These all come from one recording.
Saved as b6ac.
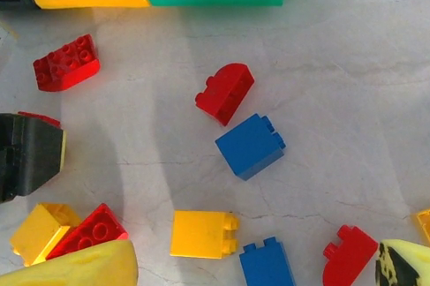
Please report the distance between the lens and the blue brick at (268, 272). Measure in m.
0.244 meters.
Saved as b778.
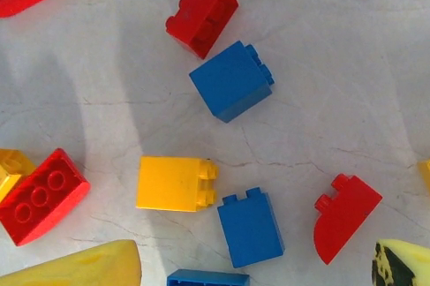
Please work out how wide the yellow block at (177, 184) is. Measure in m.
0.031 meters.
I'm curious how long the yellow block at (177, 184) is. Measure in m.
0.047 meters.
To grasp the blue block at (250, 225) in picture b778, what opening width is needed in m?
0.033 meters.
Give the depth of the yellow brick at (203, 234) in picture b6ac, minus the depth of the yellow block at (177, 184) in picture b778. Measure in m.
0.037 meters.
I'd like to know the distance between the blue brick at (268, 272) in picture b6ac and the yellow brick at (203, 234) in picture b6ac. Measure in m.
0.053 meters.
